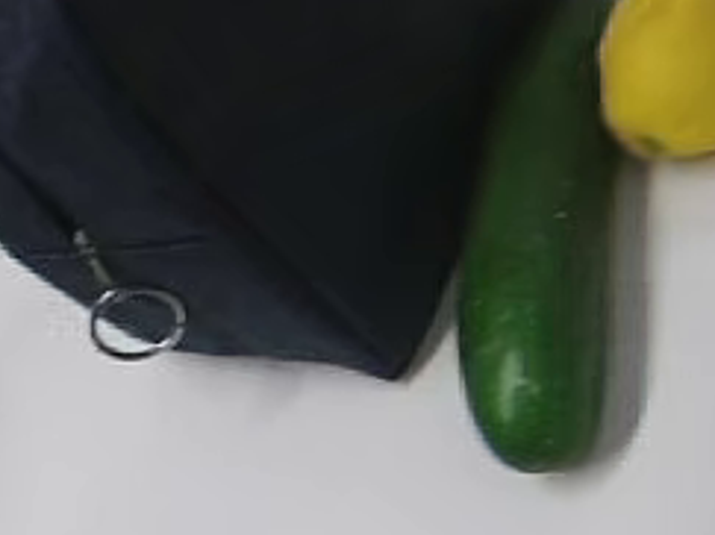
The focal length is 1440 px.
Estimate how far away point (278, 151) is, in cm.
40.6
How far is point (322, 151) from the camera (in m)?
0.42
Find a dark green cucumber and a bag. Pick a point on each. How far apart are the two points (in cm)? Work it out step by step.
Dark green cucumber: at (534, 277), depth ≈ 40.7 cm
Bag: at (198, 57), depth ≈ 37.2 cm
Offset across the image ≈ 10.7 cm
Depth offset = 40.7 - 37.2 = 3.5 cm
Distance = √(offset across the image² + depth offset²) = √(10.7² + 3.5²) = 11.3 cm
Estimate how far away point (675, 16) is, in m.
0.40
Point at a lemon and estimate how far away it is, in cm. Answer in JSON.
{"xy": [701, 33], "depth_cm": 39.6}
